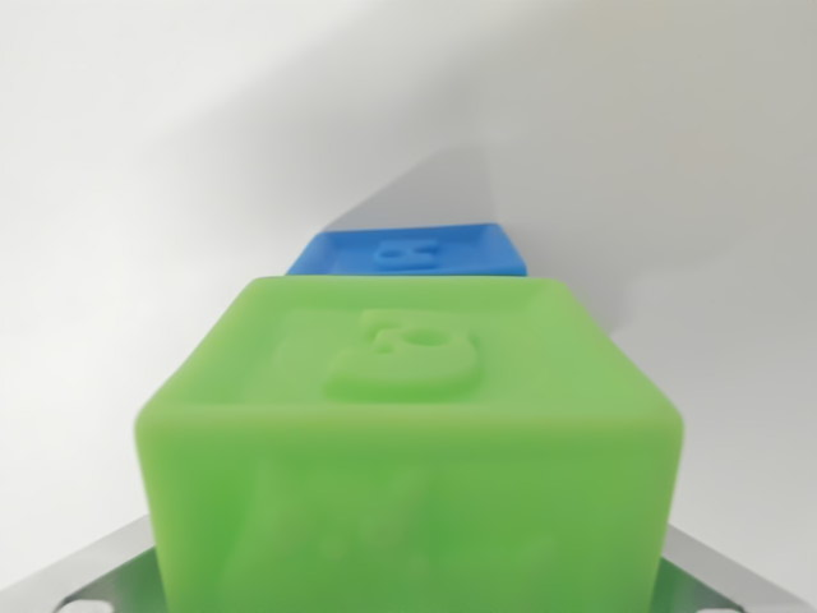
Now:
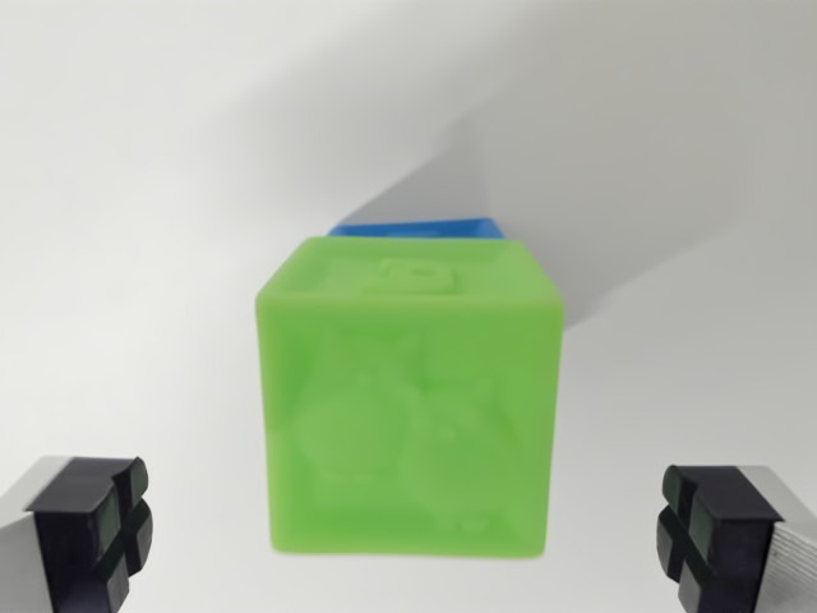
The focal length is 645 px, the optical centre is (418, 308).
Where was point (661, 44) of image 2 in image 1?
[694, 23]
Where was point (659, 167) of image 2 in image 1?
[689, 166]
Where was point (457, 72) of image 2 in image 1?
[459, 55]
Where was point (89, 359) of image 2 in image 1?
[42, 383]
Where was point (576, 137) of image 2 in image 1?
[595, 131]
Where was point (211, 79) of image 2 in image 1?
[174, 64]
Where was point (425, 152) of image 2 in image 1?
[422, 148]
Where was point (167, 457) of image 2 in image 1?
[133, 492]
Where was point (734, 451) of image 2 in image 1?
[768, 483]
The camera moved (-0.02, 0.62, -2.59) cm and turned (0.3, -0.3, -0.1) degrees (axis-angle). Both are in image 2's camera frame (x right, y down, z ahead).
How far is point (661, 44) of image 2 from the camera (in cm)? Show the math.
In image 1: (694, 23)
Lens distortion: small
Corrected for the turn = (694, 23) rotated by (-0.3, 0.3, 0.1) degrees = (698, 27)
Parallax in x = 698 - 661 = 37 px
Pixels from centre = 698 - 418 = 280 px
Depth = (focal length × move right - pixels from centre × move ahead) / parallax = (645 × (-0.02) - 280 × (-2.59)) / 37 = (-12.9 - (-725.2)) / 37 = 712.3 / 37 = 19.3 cm
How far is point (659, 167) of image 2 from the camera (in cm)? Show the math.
In image 1: (689, 166)
Lens distortion: small
Corrected for the turn = (689, 166) rotated by (-0.3, 0.3, 0.1) degrees = (693, 170)
Parallax in x = 693 - 659 = 34 px
Pixels from centre = 693 - 418 = 275 px
Depth = (focal length × move right - pixels from centre × move ahead) / parallax = (645 × (-0.02) - 275 × (-2.59)) / 34 = (-12.9 - (-712.25)) / 34 = 699.35 / 34 = 20.6 cm
